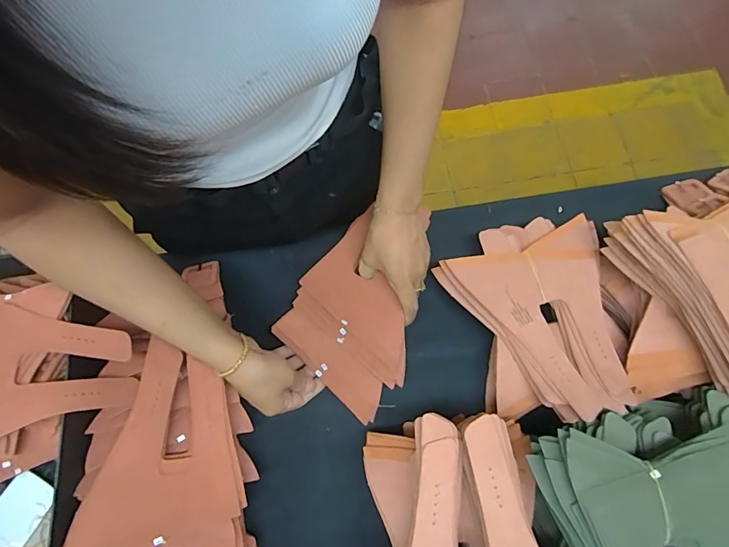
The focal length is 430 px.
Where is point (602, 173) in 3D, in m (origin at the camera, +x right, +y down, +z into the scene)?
(0.784, -0.331, 1.409)

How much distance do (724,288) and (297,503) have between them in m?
0.479

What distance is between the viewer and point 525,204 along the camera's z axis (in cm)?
58.0

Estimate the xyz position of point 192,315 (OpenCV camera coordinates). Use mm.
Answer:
(-158, 39, 395)

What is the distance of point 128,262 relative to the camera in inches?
14.55

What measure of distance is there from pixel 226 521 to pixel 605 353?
1.412 feet

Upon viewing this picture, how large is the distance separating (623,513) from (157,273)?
43.1cm

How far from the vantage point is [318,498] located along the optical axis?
0.474m

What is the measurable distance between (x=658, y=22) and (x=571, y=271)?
1602mm

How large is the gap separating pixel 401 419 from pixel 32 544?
427mm

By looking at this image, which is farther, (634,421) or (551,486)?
(634,421)

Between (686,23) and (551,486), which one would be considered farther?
(686,23)

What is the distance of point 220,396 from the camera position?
0.443m

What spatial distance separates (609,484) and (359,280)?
318 millimetres

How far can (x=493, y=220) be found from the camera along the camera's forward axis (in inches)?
22.74

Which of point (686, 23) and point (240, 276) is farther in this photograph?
point (686, 23)

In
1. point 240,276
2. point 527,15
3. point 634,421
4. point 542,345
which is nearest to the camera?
point 634,421

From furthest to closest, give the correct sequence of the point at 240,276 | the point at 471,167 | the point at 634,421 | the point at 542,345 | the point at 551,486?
the point at 471,167 > the point at 240,276 > the point at 542,345 > the point at 634,421 > the point at 551,486

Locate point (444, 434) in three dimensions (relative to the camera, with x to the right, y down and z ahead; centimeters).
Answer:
(7.1, 14.2, 37.8)

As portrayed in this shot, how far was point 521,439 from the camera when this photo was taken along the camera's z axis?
0.427 meters

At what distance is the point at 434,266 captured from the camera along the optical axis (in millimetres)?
529

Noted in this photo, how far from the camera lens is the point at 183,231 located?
1.508 ft

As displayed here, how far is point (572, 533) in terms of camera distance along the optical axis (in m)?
0.345
